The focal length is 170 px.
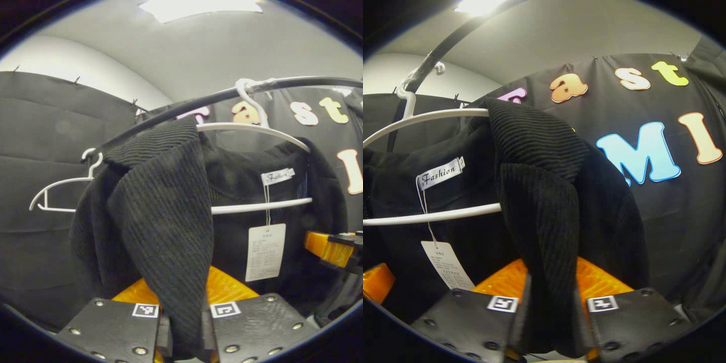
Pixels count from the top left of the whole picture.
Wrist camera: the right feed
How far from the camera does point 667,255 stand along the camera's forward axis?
0.523 metres

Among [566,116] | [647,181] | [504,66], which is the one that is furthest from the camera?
[504,66]

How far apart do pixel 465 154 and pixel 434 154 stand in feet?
0.132

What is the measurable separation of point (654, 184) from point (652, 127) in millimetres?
309

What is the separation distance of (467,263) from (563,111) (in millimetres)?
913

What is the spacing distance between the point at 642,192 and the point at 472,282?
2.382 ft

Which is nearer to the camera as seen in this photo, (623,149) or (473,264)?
(473,264)

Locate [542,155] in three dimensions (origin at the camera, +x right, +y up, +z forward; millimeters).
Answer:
(-1, 18, 97)

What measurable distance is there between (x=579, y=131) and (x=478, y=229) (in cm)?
78.2

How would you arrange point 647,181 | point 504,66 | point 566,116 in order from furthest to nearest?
point 504,66
point 566,116
point 647,181

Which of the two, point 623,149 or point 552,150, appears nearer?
point 552,150

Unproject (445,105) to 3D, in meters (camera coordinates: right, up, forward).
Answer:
(-0.861, 0.743, 1.050)

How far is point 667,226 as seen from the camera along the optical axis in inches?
21.69

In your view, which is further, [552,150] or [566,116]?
[566,116]

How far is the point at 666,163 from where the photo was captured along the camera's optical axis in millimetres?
574

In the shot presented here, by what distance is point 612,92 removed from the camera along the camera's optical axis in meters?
0.706

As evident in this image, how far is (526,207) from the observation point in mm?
92

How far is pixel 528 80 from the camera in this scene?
3.129 ft

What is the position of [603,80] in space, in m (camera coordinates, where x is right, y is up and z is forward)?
(0.342, 0.678, 0.729)

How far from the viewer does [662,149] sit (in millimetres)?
583

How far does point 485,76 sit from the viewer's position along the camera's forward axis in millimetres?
2010

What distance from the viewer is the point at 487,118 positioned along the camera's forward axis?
0.124 metres

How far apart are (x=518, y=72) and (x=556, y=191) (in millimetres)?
2780
